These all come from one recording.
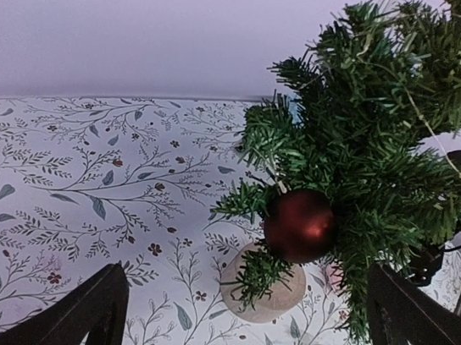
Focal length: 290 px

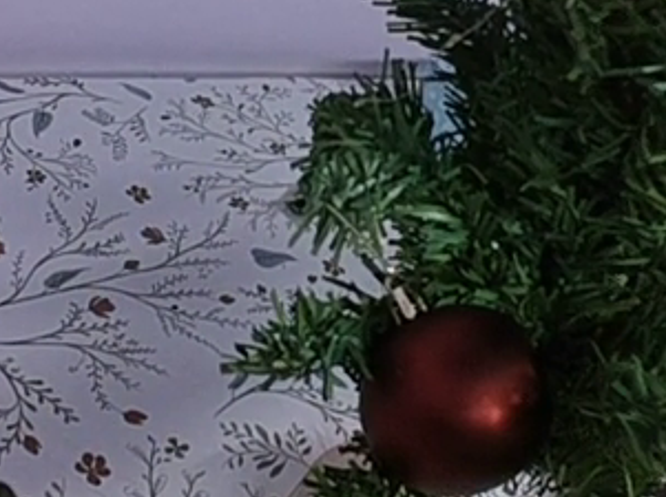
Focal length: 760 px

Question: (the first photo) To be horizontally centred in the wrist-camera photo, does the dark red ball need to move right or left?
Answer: left

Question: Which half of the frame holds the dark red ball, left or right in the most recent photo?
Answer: right

